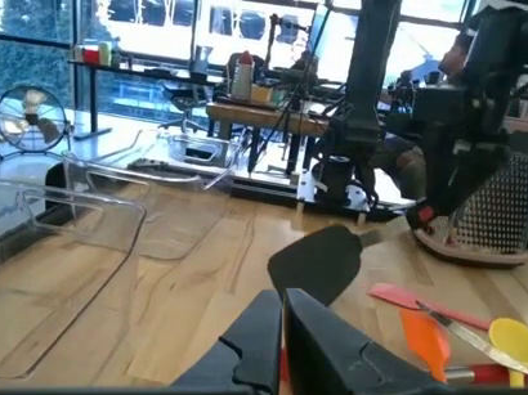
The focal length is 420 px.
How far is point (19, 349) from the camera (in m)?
0.331
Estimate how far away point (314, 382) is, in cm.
7.5
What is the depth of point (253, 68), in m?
2.403
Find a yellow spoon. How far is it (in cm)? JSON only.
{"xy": [513, 336], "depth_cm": 38.5}
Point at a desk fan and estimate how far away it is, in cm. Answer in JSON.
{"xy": [31, 124], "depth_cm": 387.0}
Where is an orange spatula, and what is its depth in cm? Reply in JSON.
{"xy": [426, 340], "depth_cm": 36.2}
